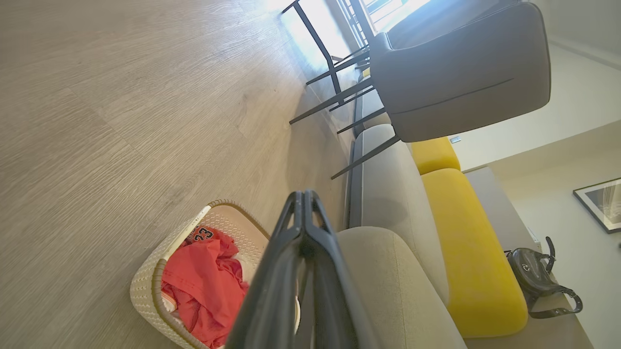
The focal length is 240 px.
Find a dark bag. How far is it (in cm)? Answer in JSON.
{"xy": [531, 272], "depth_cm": 147.3}
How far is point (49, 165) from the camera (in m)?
0.365
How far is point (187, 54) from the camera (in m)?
0.736
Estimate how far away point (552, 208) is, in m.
2.055
